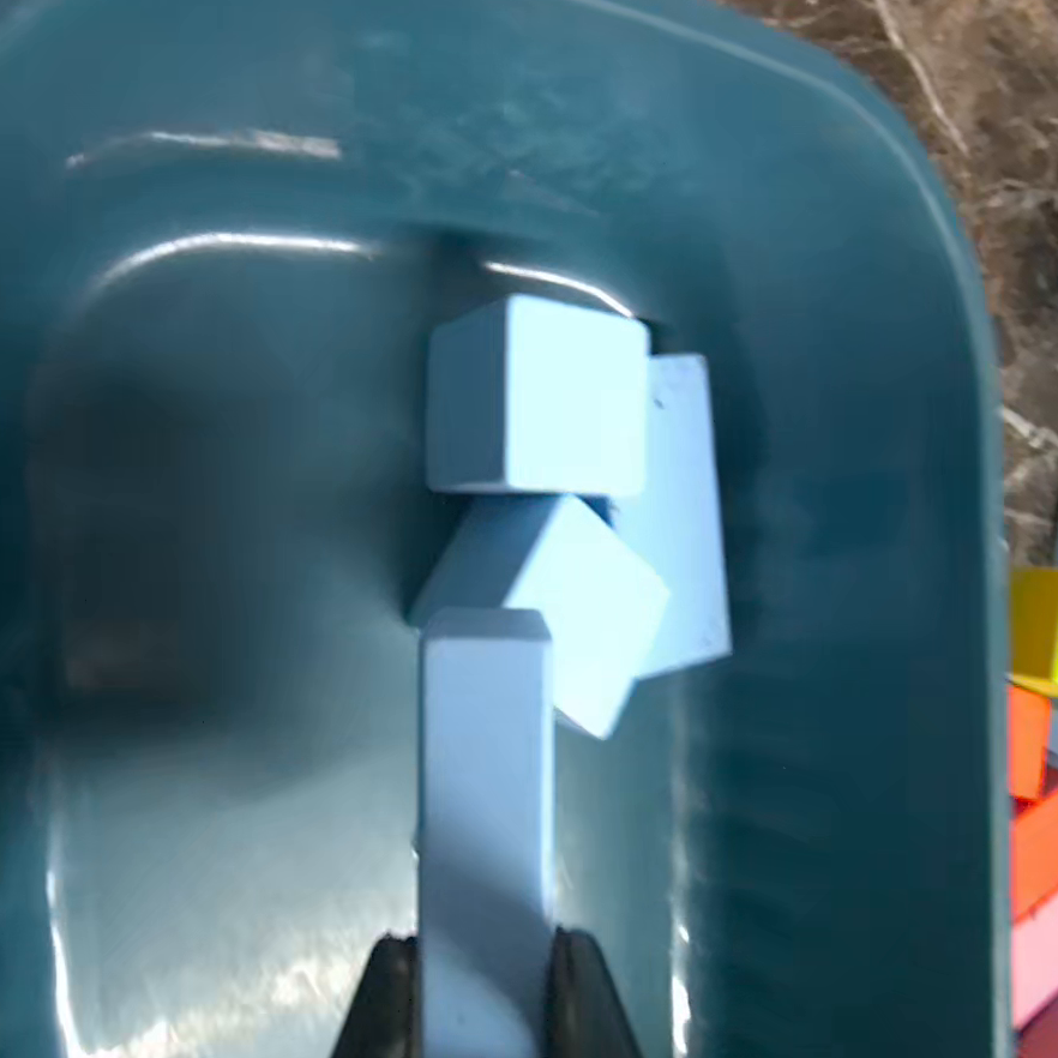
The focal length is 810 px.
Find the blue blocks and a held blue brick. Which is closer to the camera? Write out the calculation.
Blue blocks: at (540, 394), depth ≈ 13.4 cm
Held blue brick: at (488, 786), depth ≈ 8.7 cm
Comparison: 8.7 < 13.4
Answer: held blue brick
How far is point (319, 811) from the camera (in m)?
0.147
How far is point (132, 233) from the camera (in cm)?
12.8
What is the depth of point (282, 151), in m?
0.123
